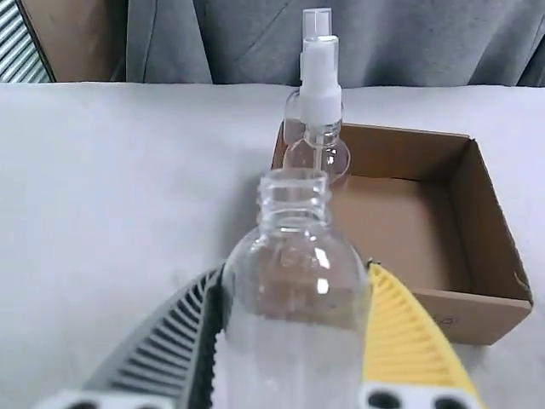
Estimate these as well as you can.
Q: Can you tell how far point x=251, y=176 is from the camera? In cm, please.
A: 36.3 cm
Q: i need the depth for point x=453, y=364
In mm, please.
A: 85 mm
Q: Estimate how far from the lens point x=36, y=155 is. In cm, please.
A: 38.3 cm
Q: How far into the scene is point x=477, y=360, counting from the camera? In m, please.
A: 0.249 m
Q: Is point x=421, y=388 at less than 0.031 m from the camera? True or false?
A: false
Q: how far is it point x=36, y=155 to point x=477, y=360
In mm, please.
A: 418 mm
